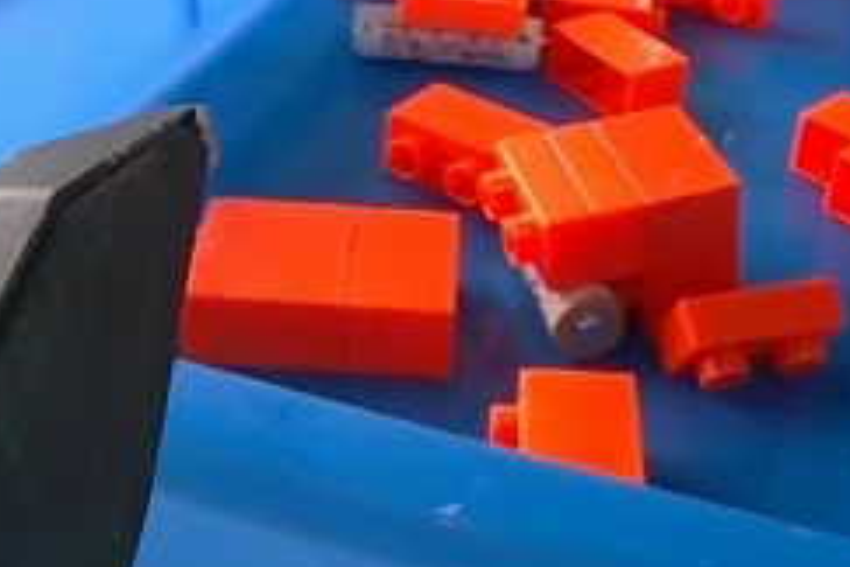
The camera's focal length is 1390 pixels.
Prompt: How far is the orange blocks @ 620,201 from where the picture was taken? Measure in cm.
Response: 24.0 centimeters

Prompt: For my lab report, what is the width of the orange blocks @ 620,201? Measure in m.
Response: 0.042 meters

